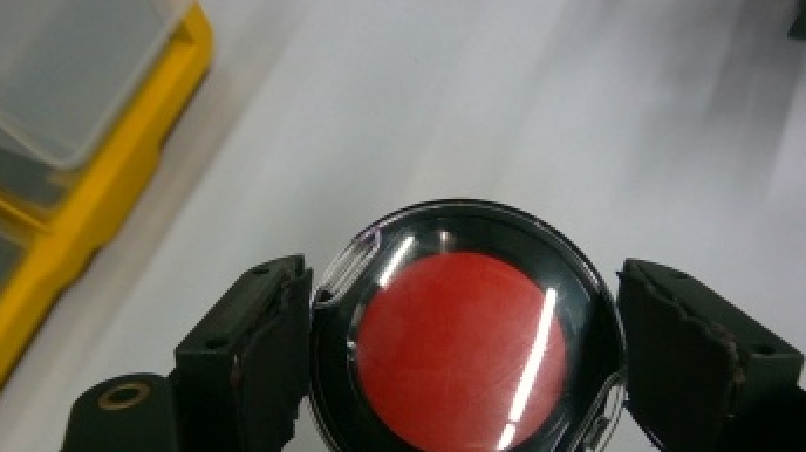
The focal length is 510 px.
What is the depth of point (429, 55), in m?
0.291
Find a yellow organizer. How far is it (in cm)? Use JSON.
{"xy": [62, 235], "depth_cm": 23.4}
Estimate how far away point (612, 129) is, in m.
0.271
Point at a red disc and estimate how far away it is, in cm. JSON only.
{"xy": [460, 352], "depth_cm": 8.5}
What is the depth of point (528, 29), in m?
0.295
